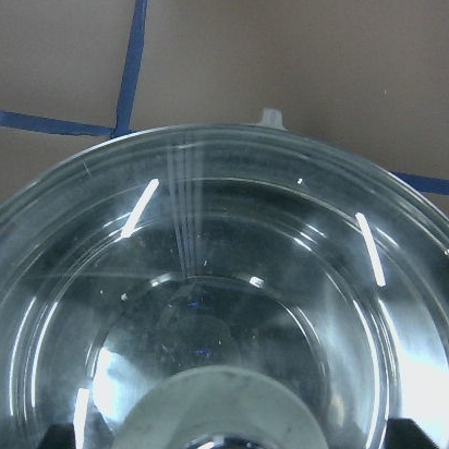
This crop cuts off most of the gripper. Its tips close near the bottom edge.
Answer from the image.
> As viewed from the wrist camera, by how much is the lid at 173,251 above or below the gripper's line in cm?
Up 5.0 cm
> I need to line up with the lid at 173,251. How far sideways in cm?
Left 1.9 cm
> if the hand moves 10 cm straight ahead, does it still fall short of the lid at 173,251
No
